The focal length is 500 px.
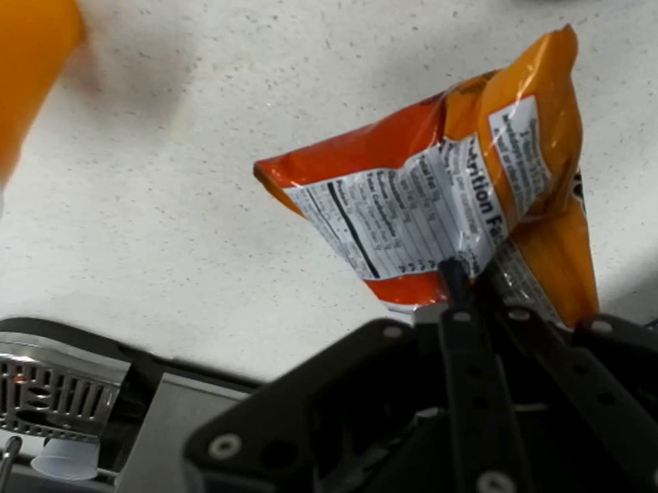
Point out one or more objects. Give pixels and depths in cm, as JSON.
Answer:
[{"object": "orange-and-red snack packet", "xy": [401, 205], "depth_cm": 15.1}]

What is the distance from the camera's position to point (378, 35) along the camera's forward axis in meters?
0.252

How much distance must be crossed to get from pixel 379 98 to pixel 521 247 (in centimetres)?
16.1

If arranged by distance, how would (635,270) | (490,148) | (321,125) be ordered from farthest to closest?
(635,270) > (321,125) > (490,148)

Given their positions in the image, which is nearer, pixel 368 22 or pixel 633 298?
pixel 368 22

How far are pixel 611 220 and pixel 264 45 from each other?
0.256m

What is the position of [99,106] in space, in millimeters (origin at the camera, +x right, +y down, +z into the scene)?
(-131, -81, 300)

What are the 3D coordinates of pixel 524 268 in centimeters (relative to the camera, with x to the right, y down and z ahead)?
(5.9, 0.7, 14.6)

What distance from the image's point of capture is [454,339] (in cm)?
10.7

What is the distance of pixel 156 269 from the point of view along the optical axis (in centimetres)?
41.3

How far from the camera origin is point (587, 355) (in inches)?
3.84

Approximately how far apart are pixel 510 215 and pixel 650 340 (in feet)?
0.153

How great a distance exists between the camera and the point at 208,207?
0.355m

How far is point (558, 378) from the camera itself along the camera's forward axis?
0.299 ft

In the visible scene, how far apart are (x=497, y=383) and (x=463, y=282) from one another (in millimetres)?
55

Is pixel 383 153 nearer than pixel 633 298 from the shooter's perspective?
Yes

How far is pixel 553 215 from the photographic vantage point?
0.142m

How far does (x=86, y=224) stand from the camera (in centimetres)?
37.9
